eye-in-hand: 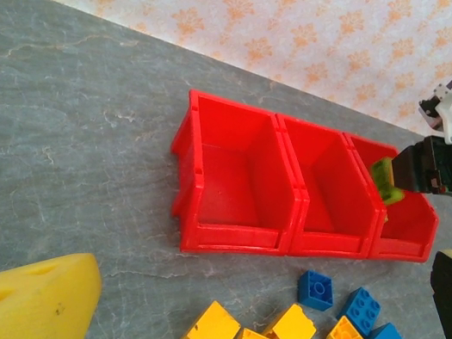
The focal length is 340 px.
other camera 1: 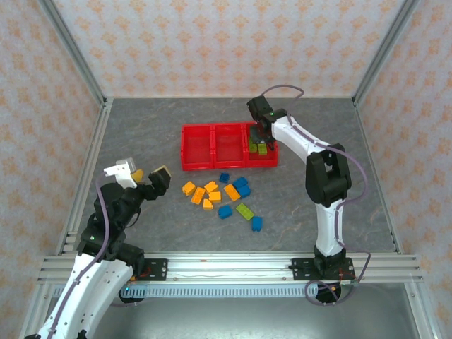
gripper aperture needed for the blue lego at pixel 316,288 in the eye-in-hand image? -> 3.9 centimeters
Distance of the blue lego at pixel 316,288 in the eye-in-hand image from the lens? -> 37.7 centimeters
